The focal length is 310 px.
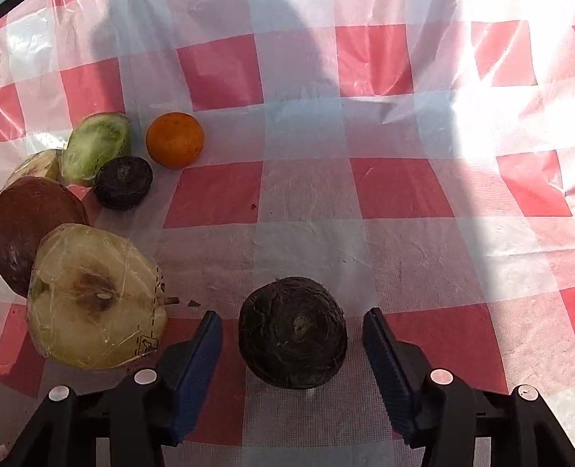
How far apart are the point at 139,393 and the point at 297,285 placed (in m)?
0.07

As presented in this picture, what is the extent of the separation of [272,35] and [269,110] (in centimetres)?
5.8

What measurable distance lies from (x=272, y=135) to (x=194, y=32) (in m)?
0.10

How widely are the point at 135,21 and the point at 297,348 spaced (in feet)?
0.74

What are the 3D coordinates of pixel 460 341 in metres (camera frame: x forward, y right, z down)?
(0.114, 0.076, 0.047)

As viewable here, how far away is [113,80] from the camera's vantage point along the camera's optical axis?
0.18 metres

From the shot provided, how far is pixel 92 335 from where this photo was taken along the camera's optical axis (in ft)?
0.32

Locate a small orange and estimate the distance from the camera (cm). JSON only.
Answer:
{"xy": [175, 139], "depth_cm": 18.6}

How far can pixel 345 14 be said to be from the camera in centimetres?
17.0

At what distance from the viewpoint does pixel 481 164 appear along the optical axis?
18.6cm

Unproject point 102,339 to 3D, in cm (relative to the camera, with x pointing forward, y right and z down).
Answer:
(9.9, -7.2, 4.1)

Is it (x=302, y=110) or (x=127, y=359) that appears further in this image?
(x=302, y=110)

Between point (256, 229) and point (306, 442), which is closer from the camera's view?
point (306, 442)

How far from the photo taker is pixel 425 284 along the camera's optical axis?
13.4cm

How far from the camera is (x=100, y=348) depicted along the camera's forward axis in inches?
3.83

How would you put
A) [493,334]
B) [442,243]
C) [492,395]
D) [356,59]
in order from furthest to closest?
[356,59]
[442,243]
[493,334]
[492,395]

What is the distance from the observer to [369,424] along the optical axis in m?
0.10

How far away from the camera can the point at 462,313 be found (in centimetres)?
12.2
